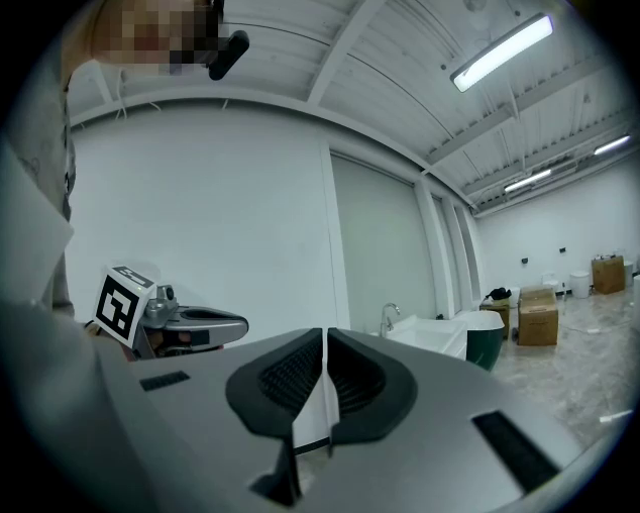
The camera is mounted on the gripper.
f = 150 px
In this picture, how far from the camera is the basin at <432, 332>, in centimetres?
Its depth is about 93.5 centimetres.
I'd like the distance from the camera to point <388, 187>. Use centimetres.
Point <388, 187> sits about 175.4 centimetres away.
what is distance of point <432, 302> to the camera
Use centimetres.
173.7 centimetres or so.
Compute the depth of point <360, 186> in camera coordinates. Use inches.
About 59.9 inches from the camera.
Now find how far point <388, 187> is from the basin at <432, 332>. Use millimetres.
~1685 millimetres
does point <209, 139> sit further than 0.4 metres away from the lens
Yep.
